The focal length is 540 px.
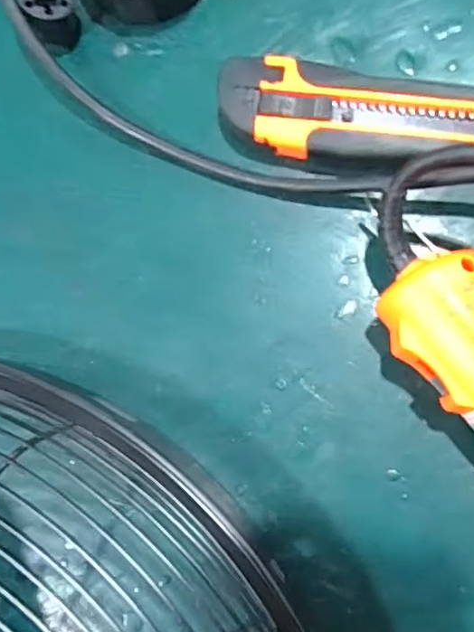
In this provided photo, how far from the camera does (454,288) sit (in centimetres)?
19.8

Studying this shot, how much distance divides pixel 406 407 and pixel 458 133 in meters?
0.121

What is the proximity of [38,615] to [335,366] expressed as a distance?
17.7 cm

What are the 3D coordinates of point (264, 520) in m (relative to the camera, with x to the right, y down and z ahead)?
(0.012, 0.090, 0.229)

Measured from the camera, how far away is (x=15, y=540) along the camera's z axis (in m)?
0.249

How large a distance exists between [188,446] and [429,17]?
225 mm

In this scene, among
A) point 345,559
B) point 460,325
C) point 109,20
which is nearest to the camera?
point 460,325

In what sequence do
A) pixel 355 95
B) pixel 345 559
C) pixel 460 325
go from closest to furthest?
pixel 460 325
pixel 345 559
pixel 355 95

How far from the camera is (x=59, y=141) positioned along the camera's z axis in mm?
279

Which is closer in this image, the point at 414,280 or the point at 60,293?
the point at 414,280

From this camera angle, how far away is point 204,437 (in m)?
0.239

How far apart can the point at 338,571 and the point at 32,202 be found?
8.88 inches

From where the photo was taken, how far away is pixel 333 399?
235 mm

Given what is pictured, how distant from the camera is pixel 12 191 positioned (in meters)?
0.283

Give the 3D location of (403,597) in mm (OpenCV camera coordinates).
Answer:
(70, 118, 212)

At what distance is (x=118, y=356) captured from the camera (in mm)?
255

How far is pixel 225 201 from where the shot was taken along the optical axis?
0.256 m

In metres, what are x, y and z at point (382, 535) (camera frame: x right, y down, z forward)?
(0.062, 0.095, 0.220)

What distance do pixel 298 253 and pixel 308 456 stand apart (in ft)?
0.300

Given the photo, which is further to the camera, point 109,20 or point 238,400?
point 109,20

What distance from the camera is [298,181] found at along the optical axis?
25.3 cm

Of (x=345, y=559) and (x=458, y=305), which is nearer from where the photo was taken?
(x=458, y=305)

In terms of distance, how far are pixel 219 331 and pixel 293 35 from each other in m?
0.144
